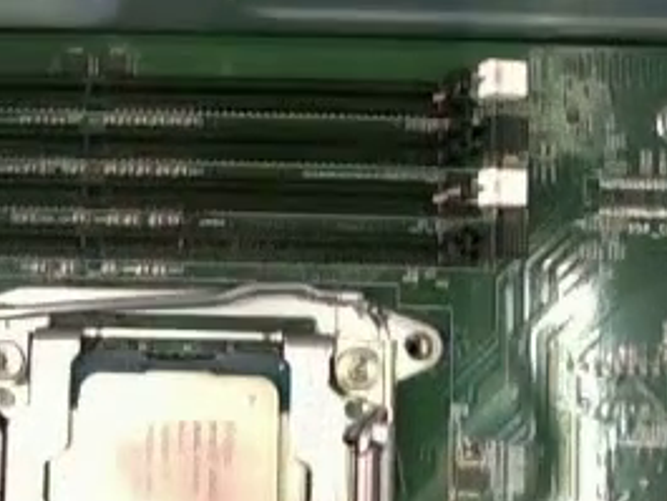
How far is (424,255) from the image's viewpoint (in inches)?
7.97

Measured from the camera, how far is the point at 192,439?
0.187 meters

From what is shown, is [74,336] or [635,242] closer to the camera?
[74,336]

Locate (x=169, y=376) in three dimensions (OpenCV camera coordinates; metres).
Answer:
(-0.031, 0.024, 0.188)

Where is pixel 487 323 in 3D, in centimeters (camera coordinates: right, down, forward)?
(3.0, 1.5, 20.5)

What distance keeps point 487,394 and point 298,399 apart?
0.128 feet

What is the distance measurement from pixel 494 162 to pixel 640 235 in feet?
0.129

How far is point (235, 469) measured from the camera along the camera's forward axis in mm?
187

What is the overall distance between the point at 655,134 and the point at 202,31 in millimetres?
94

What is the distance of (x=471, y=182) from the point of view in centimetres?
19.6

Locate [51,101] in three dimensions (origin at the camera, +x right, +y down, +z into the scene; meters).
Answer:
(-0.057, -0.030, 0.198)

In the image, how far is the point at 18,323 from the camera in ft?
0.630

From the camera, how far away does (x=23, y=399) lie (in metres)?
0.188

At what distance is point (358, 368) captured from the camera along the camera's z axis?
19.6 cm

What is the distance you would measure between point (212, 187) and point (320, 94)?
2.9 cm

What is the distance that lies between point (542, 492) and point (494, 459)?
1.1cm

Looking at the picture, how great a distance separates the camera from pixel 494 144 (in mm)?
193

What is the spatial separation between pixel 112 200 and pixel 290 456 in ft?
0.203

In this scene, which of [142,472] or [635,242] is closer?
[142,472]

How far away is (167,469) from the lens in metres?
0.186
